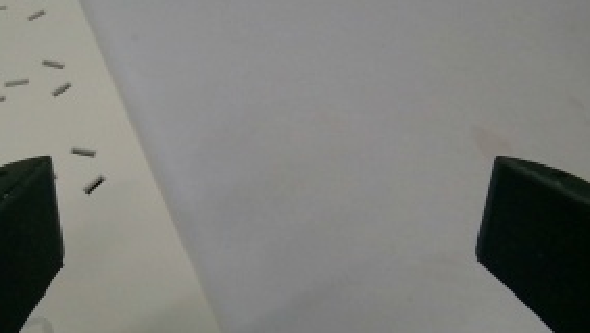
distance from camera to the point at [397, 273]: 18.5 centimetres
closer one (the point at [40, 182], the point at [194, 48]): the point at [40, 182]
sensor-to-point at [171, 98] distance: 20.2 centimetres
depth at the point at [334, 82]: 24.1 centimetres
